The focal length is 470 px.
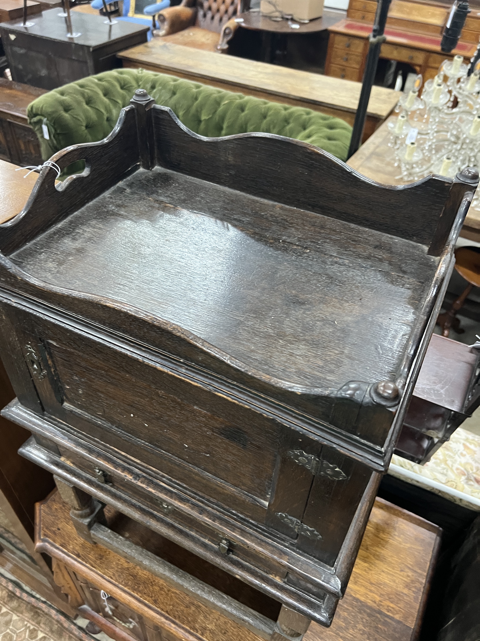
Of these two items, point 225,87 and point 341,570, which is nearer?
point 341,570

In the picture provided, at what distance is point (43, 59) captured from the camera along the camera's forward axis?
2861mm

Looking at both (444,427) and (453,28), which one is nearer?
(444,427)

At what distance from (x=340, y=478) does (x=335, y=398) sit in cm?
13

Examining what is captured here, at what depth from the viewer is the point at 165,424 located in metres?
0.66

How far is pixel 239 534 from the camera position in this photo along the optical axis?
0.69 m

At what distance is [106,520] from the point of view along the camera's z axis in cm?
110

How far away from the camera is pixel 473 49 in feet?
11.8

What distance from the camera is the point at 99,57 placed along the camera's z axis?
106 inches

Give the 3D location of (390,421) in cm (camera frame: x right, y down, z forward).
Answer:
(14, 9, 43)

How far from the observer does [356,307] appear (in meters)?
0.66

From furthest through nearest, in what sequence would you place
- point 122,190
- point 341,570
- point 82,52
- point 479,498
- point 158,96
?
point 82,52 > point 158,96 > point 479,498 > point 122,190 > point 341,570

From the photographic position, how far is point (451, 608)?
3.33ft

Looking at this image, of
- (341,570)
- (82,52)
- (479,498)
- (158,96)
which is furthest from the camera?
(82,52)

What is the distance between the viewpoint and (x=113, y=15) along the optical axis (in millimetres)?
4883

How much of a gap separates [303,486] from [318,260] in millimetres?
342

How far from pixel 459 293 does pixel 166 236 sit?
2.28m

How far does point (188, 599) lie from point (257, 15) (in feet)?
15.1

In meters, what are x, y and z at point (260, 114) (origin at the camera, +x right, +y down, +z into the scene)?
(0.09, -0.90, 2.05)

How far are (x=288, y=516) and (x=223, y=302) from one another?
0.30 meters

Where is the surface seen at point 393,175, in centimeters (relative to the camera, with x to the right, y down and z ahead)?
(58, -55, 177)

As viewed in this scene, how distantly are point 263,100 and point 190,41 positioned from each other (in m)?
2.36

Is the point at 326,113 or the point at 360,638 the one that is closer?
the point at 360,638
